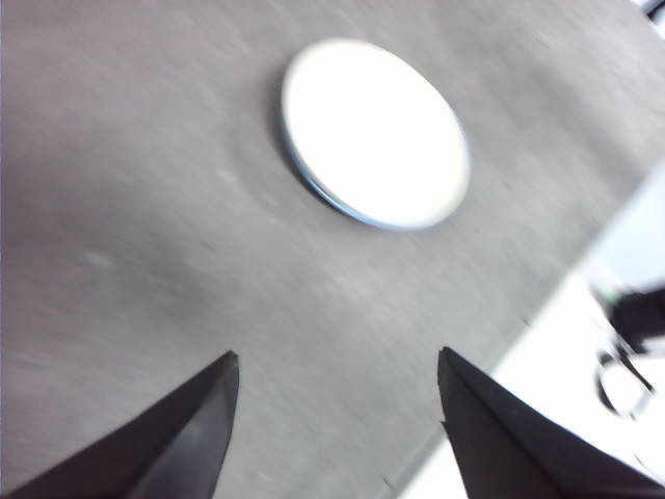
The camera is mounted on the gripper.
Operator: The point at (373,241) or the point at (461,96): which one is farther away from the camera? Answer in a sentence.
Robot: For the point at (373,241) versus the point at (461,96), the deeper object is the point at (461,96).
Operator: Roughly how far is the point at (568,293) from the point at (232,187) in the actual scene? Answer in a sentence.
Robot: The real-world distance between the point at (568,293) and the point at (232,187) is approximately 37.8 cm.
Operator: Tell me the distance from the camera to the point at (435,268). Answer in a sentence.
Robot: Looking through the camera, the point at (435,268) is about 47.3 cm away.
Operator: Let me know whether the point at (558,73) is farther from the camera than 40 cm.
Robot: yes
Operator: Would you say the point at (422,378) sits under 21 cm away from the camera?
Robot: no
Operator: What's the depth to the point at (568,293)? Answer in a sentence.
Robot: In this image, the depth of the point at (568,293) is roughly 52.4 cm.
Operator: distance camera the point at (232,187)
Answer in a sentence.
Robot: From the lens, the point at (232,187) is about 42.0 cm away.
